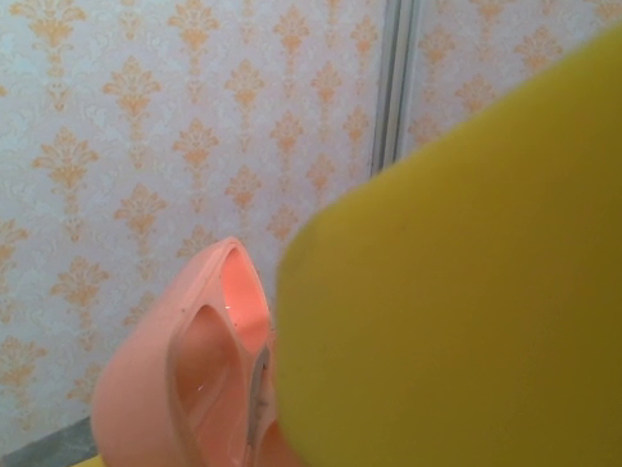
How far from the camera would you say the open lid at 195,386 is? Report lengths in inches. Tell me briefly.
Roughly 2.6 inches from the viewpoint.
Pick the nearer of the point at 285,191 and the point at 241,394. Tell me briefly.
That would be the point at 241,394.
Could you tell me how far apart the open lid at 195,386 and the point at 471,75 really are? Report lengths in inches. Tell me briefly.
My estimate is 28.4 inches.
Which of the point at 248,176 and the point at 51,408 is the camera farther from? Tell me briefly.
Farther: the point at 248,176
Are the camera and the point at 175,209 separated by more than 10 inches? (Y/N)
Y.
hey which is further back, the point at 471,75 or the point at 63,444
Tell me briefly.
Probably the point at 471,75.
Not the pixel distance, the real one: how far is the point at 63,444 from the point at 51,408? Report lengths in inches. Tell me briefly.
It comes to 1.5 inches.
